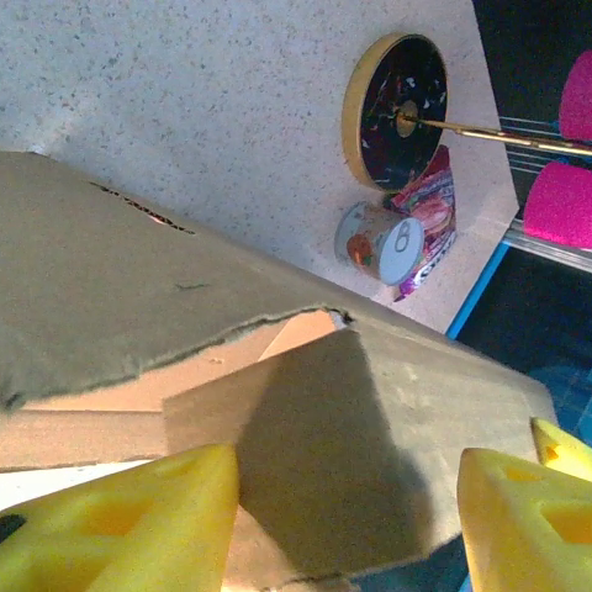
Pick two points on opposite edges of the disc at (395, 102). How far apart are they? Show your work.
True size ≈ 14.6 cm
Edges: (378, 188), (409, 34)
Apparent size = √((409 − 378)² + (188 − 34)²) = 157 px
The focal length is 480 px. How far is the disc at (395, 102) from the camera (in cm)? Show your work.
Depth = focal length × true size ÷ apparent size = 480 × 14.6 ÷ 157 = 44.6 cm
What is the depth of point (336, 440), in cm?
9.0
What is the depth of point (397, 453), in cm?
8.7
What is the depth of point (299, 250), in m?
0.476
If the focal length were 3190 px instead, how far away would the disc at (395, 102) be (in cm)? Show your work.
Depth = focal length × true size ÷ apparent size = 3190 × 14.6 ÷ 157 = 296.6 cm
